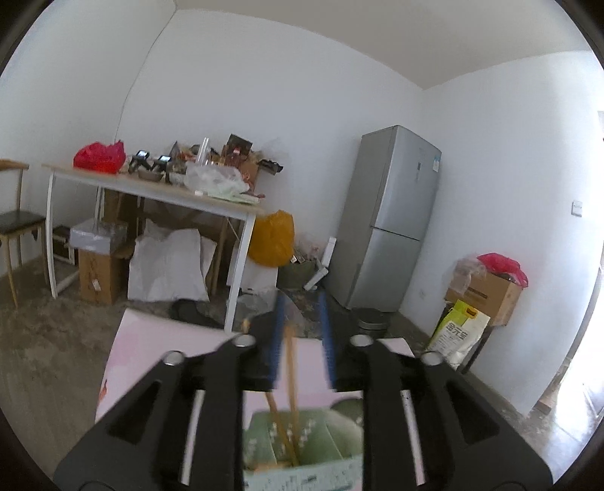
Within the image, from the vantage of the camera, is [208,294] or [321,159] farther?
[321,159]

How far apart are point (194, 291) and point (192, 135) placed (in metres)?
1.399

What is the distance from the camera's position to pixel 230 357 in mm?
67

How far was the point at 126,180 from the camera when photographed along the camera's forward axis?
70.3 centimetres

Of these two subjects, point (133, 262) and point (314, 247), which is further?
point (314, 247)

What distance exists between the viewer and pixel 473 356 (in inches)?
44.74

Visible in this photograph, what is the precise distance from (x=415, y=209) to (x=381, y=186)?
1.290 feet

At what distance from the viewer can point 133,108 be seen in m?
1.565

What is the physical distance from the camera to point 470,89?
1.507 meters

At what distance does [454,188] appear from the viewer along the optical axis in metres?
1.720

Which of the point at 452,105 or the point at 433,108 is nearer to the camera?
the point at 452,105

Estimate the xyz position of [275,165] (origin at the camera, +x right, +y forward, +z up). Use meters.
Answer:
(-0.244, 1.914, 0.642)

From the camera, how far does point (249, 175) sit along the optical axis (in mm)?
1699

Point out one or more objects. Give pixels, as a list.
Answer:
- green holder (305,434)

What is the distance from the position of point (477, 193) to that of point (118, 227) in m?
2.558

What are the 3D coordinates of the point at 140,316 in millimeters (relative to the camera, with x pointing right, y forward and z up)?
(-360, 399, -169)

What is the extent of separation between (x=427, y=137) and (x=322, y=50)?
1.504 metres

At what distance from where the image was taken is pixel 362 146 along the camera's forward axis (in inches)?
83.18
